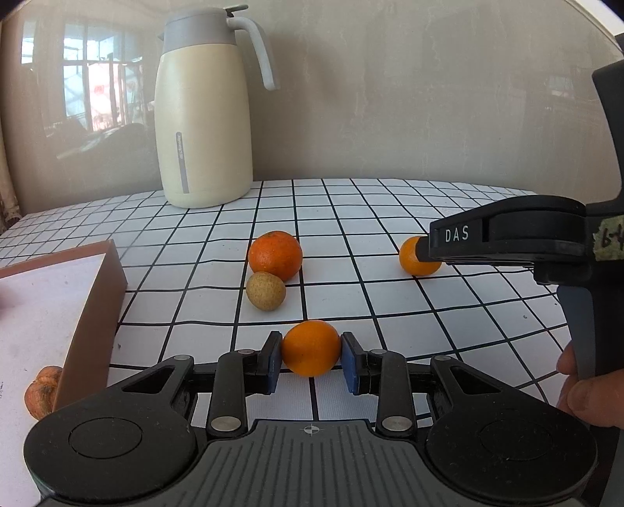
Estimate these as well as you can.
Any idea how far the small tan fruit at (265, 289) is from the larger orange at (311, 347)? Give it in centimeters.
~6.6 cm
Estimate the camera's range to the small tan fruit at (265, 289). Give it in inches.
~7.4 in
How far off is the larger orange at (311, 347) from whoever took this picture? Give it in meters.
~0.135 m
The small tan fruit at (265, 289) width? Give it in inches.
~1.0 in
